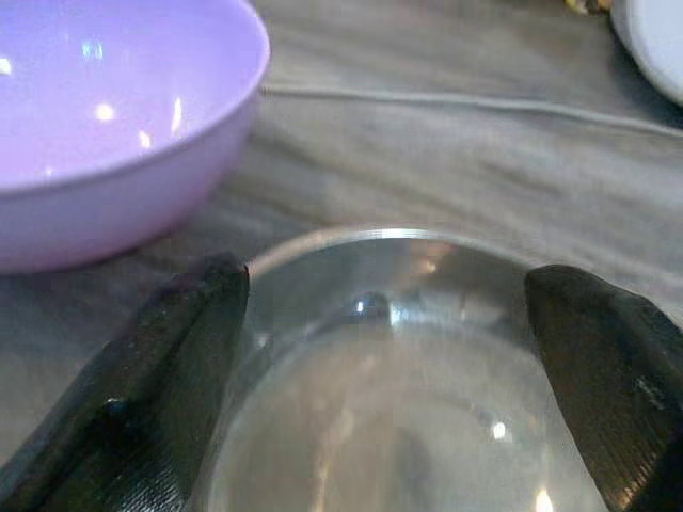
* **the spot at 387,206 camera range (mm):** 193
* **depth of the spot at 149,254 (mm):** 155
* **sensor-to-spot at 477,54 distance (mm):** 318
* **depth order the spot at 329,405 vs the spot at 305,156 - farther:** spot at 305,156
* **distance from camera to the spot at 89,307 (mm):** 137
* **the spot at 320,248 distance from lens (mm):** 136
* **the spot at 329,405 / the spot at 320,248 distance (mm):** 48
